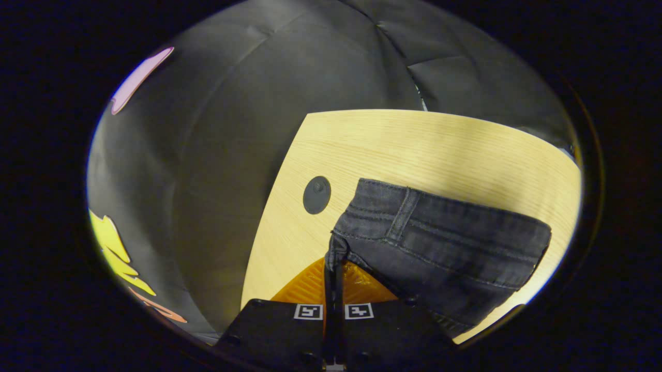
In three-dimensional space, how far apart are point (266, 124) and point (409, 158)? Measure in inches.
Roughly 10.3in in a straight line.

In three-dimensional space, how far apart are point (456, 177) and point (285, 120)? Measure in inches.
Roughly 12.2in in a straight line.

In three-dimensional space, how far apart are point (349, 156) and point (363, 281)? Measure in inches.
Roughly 6.2in in a straight line.

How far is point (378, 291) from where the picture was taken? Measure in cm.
Around 8.2cm.

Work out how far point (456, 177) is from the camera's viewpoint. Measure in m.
It's 0.106m away.

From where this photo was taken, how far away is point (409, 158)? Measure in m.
Around 0.141m.

